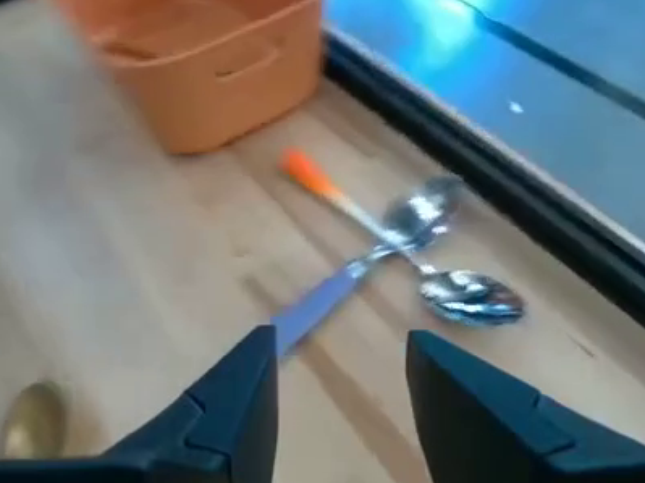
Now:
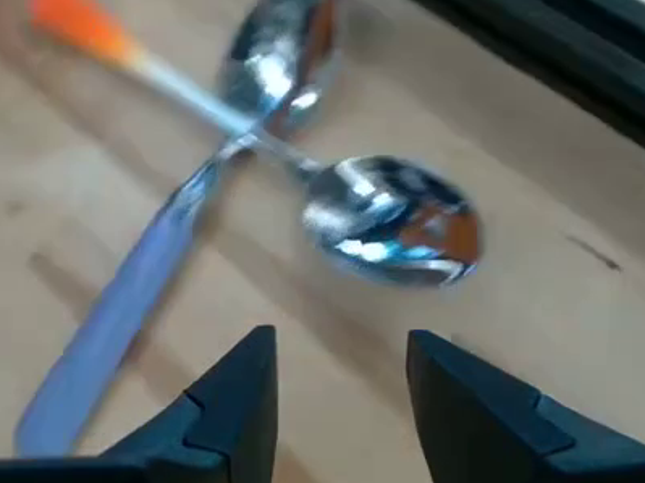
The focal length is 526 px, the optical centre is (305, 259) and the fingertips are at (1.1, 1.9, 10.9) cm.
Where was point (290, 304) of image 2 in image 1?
[404, 337]
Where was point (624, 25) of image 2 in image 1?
[610, 240]
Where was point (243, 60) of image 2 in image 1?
[404, 210]
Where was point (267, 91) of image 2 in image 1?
[415, 227]
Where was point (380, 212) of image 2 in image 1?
[474, 291]
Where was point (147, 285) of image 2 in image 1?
[321, 306]
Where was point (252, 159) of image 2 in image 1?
[397, 259]
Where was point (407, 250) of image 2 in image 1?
[491, 306]
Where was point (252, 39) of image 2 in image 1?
[410, 203]
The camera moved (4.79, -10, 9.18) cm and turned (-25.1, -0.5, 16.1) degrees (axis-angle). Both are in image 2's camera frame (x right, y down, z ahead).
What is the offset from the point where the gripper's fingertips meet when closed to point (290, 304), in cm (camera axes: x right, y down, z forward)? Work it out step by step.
Match in image 1: (404, 337)
Lens distortion: small
Corrected for the turn = (404, 337) rotated by (25.1, 0.5, -16.1) degrees = (398, 71)
Parallax in y = 71 - 304 = -233 px
Pixels from centre = 71 - 259 = -188 px
Depth = (focal length * move down - pixels from centre * move ahead) / parallax = (526 * (-10) - (-188) * 9.18) / (-233) = (-5260 - (-1725.84)) / (-233) = -3534.16 / (-233) = 15.2 cm
Right of the camera = (x - centre x) * depth / focal length = (290 - 305) * 15.2 / 526 = -0.4 cm
Down from the camera = (y - centre y) * depth / focal length = (304 - 259) * 15.2 / 526 = 1.3 cm
From the fingertips = (right, down, depth) - fingertips = (-0.4, 1.3, 15.2) - (1.1, 1.9, 10.9) = (-1.5, -0.6, 4.3) cm
Between the fingers? no
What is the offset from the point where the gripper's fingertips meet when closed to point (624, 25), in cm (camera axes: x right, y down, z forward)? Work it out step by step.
Match in image 1: (610, 240)
Lens distortion: small
Corrected for the turn = (610, 240) rotated by (25.1, 0.5, -16.1) degrees = (611, -115)
Parallax in y = -115 - 25 = -140 px
Pixels from centre = -115 - 259 = -374 px
Depth = (focal length * move down - pixels from centre * move ahead) / parallax = (526 * (-10) - (-374) * 9.18) / (-140) = (-5260 - (-3433.32)) / (-140) = -1826.68 / (-140) = 13.0 cm
Right of the camera: about 8.0 cm
Down from the camera: about -5.9 cm
From the fingertips = (right, down, depth) - fingertips = (8.0, -5.9, 13.0) - (1.1, 1.9, 10.9) = (6.9, -7.8, 2.1) cm
Between the fingers? no
